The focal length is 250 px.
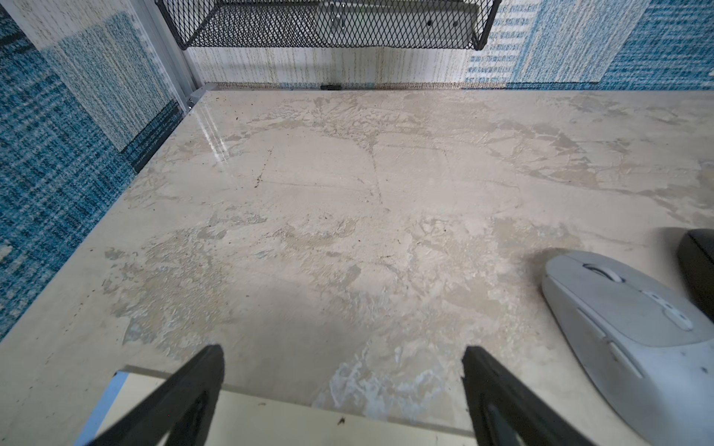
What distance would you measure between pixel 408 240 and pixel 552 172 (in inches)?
6.79

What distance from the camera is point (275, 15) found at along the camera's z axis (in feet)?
0.888

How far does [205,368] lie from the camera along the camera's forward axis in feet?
0.274

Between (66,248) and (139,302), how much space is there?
0.553ft

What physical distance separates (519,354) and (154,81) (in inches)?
20.68

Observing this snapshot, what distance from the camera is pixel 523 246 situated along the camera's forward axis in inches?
7.84

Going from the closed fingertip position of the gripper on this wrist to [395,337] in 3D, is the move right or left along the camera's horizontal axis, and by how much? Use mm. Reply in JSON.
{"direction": "right", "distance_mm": 32}

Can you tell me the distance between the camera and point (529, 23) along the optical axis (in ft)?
1.084

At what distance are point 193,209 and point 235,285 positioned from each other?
0.096 m

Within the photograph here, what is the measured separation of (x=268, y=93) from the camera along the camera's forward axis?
1.228ft

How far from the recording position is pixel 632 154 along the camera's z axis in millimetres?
262

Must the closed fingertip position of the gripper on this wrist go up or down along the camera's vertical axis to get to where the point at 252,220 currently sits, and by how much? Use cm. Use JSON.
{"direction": "up", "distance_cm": 4.7}

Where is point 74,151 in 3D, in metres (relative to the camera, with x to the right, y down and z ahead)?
(-0.293, -0.066, 0.268)

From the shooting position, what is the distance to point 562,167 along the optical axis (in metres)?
0.254

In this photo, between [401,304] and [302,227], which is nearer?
[401,304]

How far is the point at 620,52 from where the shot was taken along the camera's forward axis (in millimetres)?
341

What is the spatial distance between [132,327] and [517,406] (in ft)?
0.721

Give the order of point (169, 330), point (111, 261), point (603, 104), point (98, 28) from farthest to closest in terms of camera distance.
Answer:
point (603, 104)
point (98, 28)
point (111, 261)
point (169, 330)

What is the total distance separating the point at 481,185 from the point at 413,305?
0.141 meters

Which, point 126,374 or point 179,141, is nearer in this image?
point 126,374

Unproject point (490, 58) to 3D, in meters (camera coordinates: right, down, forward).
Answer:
(0.209, -0.214, 0.361)

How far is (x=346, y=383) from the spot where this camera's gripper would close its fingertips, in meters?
0.066

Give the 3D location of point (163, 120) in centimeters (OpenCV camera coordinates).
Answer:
(-28.5, -14.1, 39.0)

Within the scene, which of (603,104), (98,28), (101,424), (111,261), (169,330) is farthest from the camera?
(603,104)

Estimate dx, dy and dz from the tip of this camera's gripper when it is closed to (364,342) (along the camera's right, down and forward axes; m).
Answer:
(0.012, 0.025, 0.065)

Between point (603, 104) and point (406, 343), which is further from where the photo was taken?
point (603, 104)

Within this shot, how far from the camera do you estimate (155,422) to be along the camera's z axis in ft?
0.207
